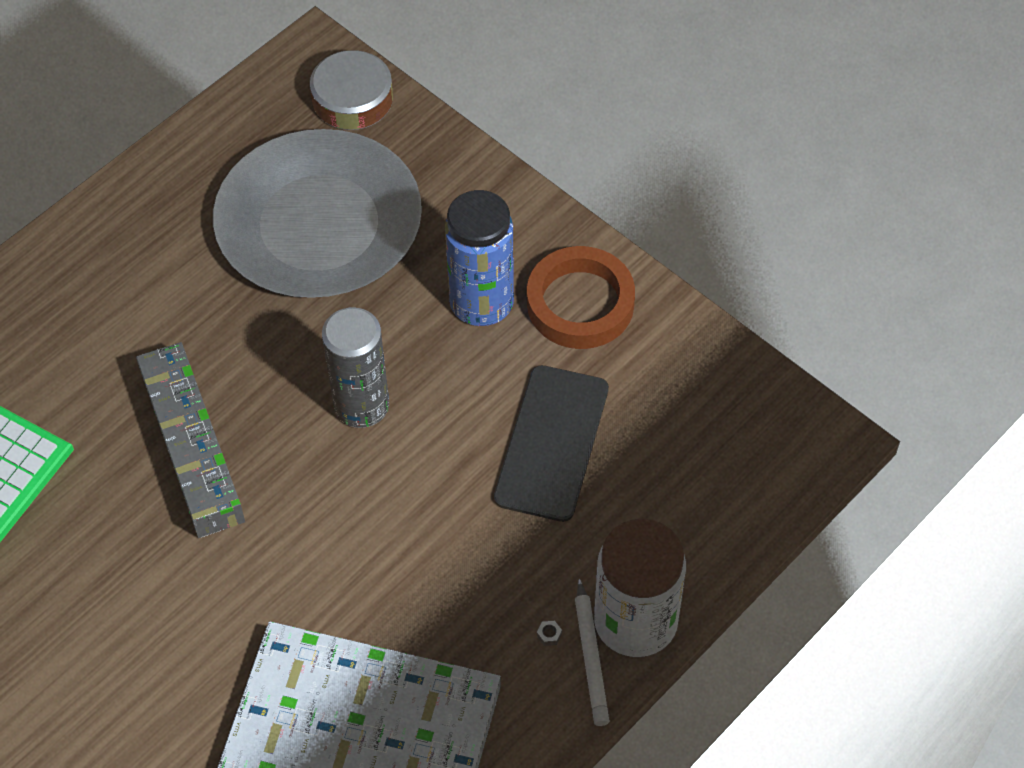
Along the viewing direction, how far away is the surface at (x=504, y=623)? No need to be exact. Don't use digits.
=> One hundred seventy-eight centimetres
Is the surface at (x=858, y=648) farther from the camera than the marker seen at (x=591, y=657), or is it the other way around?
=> The marker seen at (x=591, y=657)
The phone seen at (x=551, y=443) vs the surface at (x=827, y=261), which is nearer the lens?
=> The phone seen at (x=551, y=443)
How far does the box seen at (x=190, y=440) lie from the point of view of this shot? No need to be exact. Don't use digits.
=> One hundred eighty-four centimetres
